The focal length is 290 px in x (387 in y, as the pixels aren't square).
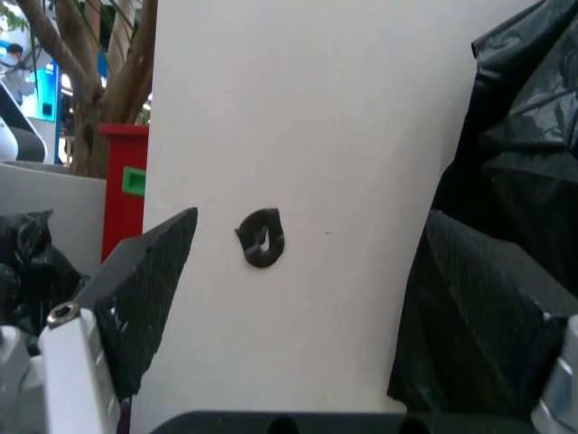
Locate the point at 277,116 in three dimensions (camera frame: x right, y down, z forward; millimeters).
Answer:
(-14, -130, 492)

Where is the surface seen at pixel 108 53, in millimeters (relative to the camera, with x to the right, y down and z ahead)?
(-547, -383, 895)

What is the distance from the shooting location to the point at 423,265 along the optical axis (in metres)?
0.42

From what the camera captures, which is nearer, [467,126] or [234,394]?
[467,126]

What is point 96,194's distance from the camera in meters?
0.80

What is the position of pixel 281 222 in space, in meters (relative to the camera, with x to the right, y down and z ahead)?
(-0.008, 0.004, 0.509)

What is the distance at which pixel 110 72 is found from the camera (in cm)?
88.6

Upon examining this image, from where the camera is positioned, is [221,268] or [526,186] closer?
[526,186]

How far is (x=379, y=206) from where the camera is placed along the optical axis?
47.6cm

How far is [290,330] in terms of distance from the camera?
1.714 ft

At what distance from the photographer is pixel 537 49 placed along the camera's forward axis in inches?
13.19

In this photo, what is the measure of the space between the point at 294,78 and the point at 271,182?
13.4 centimetres

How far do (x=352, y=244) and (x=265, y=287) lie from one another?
16.3cm

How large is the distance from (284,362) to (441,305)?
27.5 cm

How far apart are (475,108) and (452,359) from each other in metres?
0.25

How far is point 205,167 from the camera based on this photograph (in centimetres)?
52.3

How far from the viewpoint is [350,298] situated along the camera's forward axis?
0.50 m

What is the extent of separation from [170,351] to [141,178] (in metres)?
0.34

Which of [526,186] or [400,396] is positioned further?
[400,396]

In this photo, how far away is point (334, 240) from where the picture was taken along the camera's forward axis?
49.4 cm

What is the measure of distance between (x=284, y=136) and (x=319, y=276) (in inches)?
7.37
